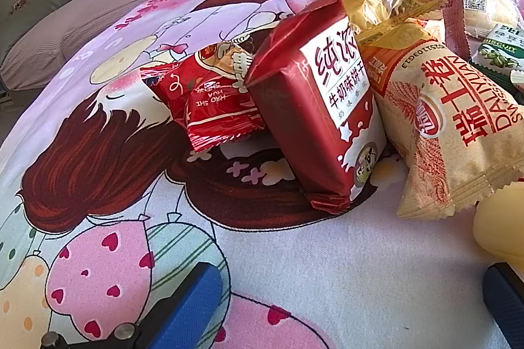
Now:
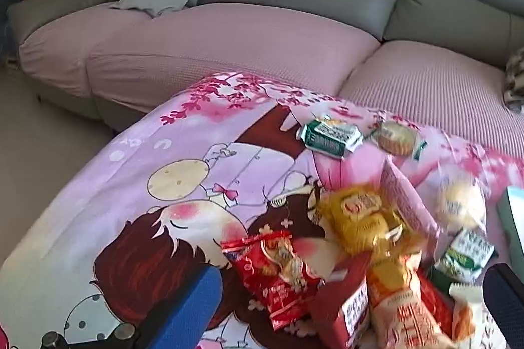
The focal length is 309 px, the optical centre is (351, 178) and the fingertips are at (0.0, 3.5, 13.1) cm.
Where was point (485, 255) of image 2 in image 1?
out of view
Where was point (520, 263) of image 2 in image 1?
out of view
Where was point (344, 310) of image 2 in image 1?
[309, 60]
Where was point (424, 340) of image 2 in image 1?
[494, 116]
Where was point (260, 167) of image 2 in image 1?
[218, 19]
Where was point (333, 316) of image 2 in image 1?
[284, 59]
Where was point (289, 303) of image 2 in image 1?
[231, 112]
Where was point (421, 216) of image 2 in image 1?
out of view
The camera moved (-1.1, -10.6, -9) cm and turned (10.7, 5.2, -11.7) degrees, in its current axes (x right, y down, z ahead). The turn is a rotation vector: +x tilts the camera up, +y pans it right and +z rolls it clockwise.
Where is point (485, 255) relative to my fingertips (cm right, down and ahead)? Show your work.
Same point in image 1: out of view, so can't triangulate
Estimated depth ~ 27.9 cm
Right of the camera ~ 13.3 cm
Down from the camera ~ 7.7 cm
From the fingertips = (right, down, depth) - fingertips = (13.3, 7.7, 27.9) - (0.0, 3.5, 13.1) = (13.3, 4.2, 14.8) cm
Between the fingers? no
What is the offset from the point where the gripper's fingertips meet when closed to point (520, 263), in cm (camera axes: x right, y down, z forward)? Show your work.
Same point in image 1: out of view, so can't triangulate
Estimated depth ~ 28.2 cm
Right of the camera ~ 17.9 cm
Down from the camera ~ 9.0 cm
From the fingertips = (right, down, depth) - fingertips = (17.9, 9.0, 28.2) - (0.0, 3.5, 13.1) = (17.9, 5.5, 15.1) cm
Between the fingers? no
